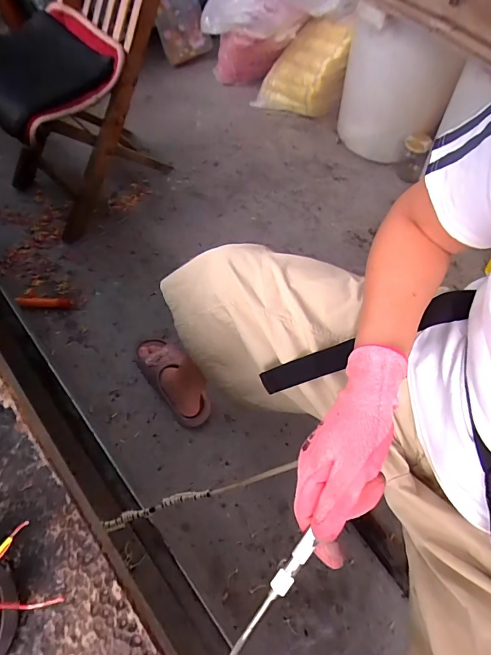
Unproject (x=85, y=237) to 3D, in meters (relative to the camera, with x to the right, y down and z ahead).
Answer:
(-0.465, -0.261, 1.163)

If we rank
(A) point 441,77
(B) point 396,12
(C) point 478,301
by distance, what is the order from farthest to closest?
(A) point 441,77, (B) point 396,12, (C) point 478,301

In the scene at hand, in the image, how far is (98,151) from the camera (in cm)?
100.1

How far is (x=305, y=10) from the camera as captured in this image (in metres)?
1.19

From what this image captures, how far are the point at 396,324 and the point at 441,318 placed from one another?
0.333 feet

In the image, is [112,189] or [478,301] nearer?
[478,301]

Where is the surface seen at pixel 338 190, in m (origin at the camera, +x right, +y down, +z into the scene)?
(0.291, -0.429, 1.254)

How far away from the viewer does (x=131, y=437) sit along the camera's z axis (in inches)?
36.08

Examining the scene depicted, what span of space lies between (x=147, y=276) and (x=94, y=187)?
322 millimetres

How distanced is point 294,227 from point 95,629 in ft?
3.51

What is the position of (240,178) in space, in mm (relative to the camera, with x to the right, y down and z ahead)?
(-14, -465, 1251)

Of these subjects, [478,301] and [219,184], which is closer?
[478,301]

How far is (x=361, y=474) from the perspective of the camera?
11.05 inches

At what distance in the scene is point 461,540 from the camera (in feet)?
1.29

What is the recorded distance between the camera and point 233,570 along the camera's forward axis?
0.79 m

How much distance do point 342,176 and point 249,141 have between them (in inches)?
13.22

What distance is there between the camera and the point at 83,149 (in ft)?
4.38

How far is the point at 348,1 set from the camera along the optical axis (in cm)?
107.1

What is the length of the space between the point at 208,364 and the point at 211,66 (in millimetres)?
1231

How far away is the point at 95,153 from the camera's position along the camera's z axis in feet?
3.32

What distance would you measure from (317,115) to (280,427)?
3.449ft

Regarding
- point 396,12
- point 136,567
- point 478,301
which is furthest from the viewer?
point 396,12

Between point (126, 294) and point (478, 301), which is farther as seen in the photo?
point (126, 294)
